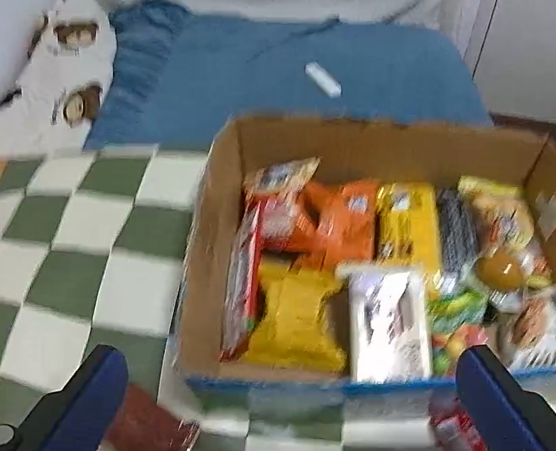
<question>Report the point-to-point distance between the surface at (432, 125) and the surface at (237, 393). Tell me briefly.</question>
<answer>287 mm or so.</answer>
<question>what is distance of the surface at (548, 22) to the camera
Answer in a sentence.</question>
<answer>I'd say 1413 mm.</answer>
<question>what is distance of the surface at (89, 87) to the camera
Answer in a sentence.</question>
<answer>The depth is 1050 mm.</answer>
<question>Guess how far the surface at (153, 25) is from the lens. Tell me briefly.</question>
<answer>Somewhere near 1301 mm.</answer>
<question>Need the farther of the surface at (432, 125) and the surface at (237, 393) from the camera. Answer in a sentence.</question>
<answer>The surface at (432, 125) is deeper.</answer>
